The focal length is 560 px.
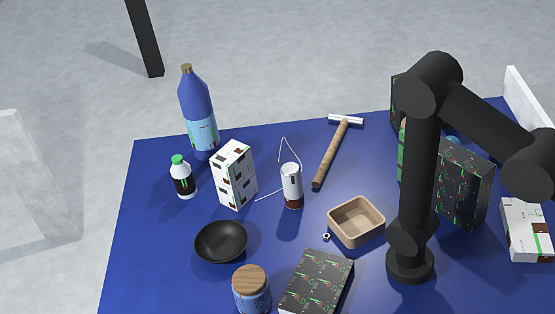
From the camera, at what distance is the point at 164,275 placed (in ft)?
4.544

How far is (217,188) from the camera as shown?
1.504 m

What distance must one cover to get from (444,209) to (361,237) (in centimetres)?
22.7

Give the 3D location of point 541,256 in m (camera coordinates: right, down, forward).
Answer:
(0.604, 0.227, 1.274)

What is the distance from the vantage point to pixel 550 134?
0.870 m

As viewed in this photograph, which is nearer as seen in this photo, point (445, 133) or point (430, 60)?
point (430, 60)

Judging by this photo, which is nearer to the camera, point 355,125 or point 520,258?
point 520,258

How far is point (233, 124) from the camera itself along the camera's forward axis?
298.3 cm

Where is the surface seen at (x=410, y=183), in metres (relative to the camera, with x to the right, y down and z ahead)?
(0.261, 0.052, 1.098)

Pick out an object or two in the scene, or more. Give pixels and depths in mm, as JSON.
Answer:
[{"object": "bottle", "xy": [182, 178], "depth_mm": 1518}, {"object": "tray", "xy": [356, 222], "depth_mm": 1439}, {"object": "box", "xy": [234, 174], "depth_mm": 1440}]

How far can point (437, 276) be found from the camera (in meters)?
1.295

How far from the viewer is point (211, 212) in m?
1.523

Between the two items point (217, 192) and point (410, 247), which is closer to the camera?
point (410, 247)

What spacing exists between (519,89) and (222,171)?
898 millimetres

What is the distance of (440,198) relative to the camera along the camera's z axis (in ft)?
4.580

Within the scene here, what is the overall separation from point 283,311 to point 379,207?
399mm

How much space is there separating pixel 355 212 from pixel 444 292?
0.311 metres

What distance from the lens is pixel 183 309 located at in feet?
4.280
